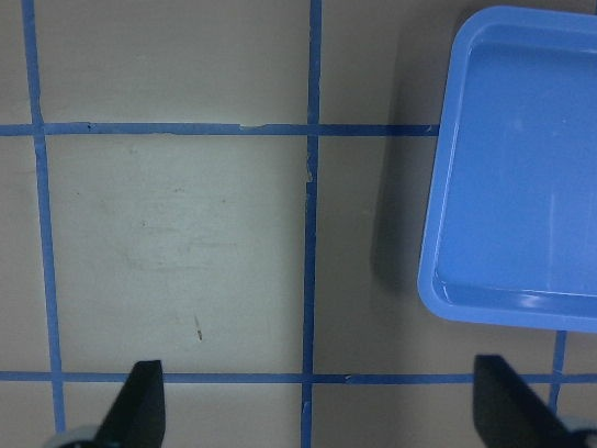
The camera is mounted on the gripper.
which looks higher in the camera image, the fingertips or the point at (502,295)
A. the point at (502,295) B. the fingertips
A.
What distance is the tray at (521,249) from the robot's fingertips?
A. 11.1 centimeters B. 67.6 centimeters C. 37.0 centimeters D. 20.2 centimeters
C.
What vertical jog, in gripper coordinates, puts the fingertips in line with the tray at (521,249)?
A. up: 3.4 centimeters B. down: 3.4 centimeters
B.
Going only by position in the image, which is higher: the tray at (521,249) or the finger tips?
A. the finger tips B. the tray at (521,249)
B.
